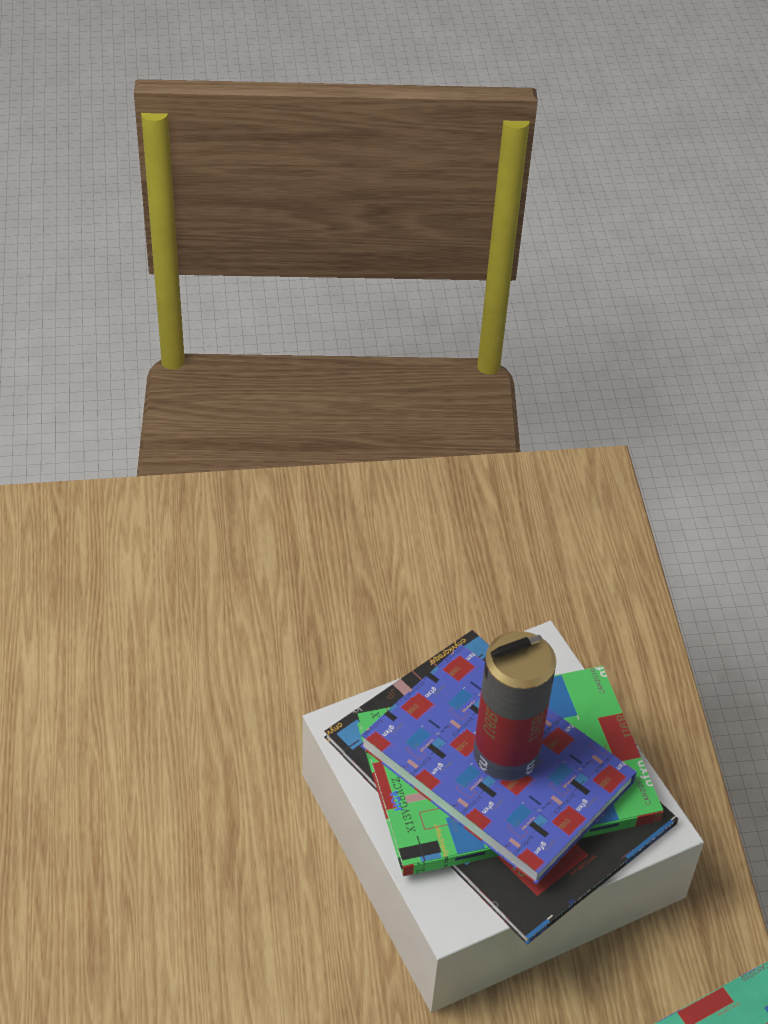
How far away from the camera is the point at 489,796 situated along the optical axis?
1393 millimetres

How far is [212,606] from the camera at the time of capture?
167.8cm

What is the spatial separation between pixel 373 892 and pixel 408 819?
99 mm

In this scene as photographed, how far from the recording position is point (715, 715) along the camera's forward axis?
236.4cm

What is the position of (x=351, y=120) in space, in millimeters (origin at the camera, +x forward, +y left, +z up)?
(1855, 34, 412)

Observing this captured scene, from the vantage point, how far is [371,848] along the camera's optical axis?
1420mm

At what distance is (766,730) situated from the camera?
2.350 metres

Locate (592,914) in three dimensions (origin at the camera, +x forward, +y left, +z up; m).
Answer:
(1.423, -0.168, -0.325)

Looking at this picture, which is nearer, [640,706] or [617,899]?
[617,899]

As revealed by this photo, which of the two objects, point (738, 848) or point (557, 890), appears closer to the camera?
point (557, 890)

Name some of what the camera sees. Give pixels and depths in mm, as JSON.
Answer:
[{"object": "book", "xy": [481, 801], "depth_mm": 1390}, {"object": "plug", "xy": [515, 646], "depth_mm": 1314}]

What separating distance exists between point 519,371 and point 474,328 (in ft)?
0.388

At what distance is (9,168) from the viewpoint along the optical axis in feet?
10.089

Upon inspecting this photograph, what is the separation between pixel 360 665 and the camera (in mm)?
1639

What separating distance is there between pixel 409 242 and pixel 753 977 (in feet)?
3.313

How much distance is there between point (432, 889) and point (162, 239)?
34.44 inches

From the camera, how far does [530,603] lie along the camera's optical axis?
5.560 feet

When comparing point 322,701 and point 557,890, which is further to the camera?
point 322,701
